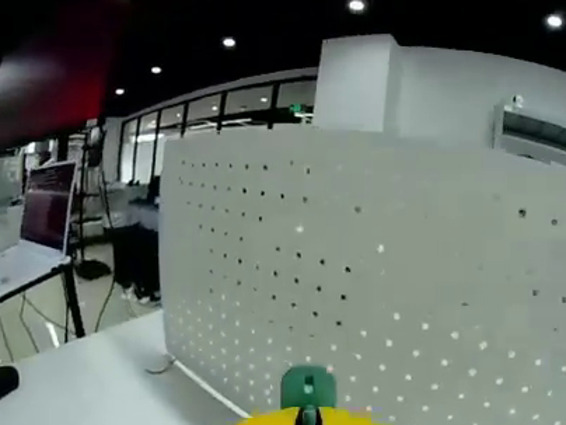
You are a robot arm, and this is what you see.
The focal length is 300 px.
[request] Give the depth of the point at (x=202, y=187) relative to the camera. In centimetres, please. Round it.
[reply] 36 cm
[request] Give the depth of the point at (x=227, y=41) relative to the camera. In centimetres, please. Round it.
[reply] 320 cm
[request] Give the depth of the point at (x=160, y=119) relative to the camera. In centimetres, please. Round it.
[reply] 557 cm
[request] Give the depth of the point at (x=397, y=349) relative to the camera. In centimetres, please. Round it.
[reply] 21 cm
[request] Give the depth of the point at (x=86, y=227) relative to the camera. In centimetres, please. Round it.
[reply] 371 cm
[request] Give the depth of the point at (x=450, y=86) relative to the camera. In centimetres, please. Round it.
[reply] 221 cm
